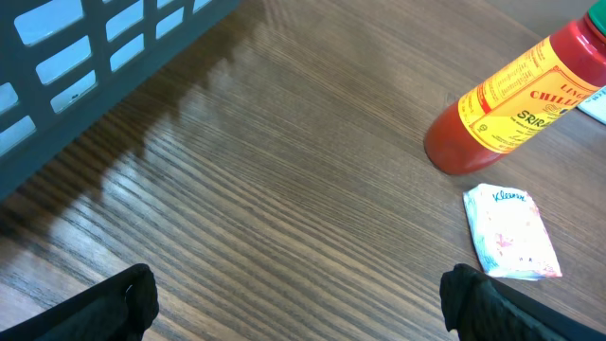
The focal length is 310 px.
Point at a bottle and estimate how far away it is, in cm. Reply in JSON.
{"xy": [554, 76], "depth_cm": 19.1}
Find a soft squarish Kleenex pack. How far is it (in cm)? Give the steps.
Pixel: (514, 249)
Endpoints: (494, 185), (524, 278)
Span in pixels = √((524 − 494)² + (278 − 185)²) = 98 px
Physical span ≈ 7.5 cm
Depth = focal length × physical span / span in pixels = 310 × 7.5 / 98 = 23.7 cm
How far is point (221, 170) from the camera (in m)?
0.212
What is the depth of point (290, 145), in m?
0.241
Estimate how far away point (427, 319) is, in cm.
21.1
